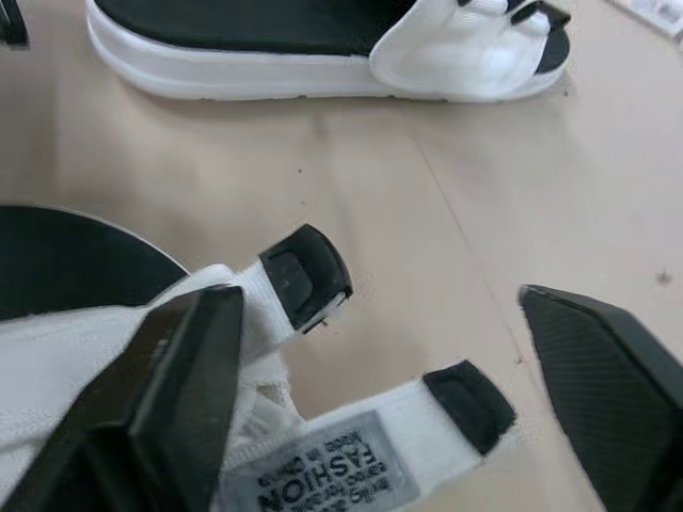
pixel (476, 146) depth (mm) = 246
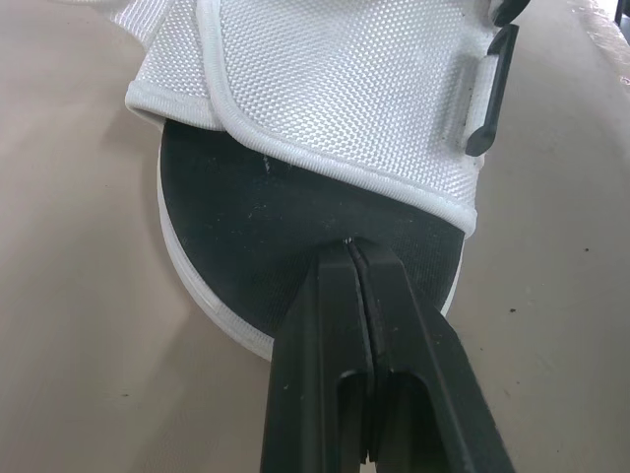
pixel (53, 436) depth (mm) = 90
